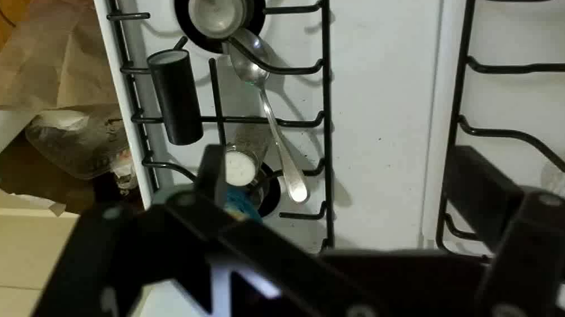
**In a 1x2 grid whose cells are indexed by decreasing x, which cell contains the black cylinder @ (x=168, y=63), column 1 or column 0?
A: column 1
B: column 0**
A: column 1

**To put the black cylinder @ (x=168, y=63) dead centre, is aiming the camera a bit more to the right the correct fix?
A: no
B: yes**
A: no

